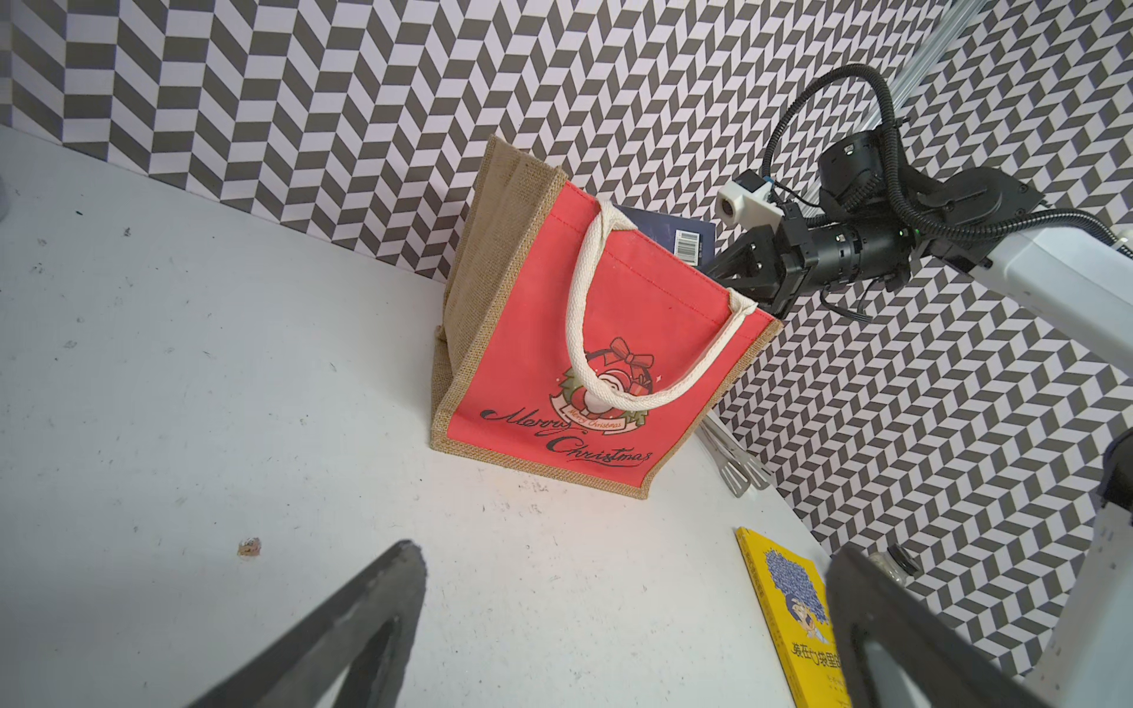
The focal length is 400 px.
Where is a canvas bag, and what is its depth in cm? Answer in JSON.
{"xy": [564, 291], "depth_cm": 30.9}
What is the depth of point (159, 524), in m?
0.21
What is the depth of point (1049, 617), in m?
0.55
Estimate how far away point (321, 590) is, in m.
0.23
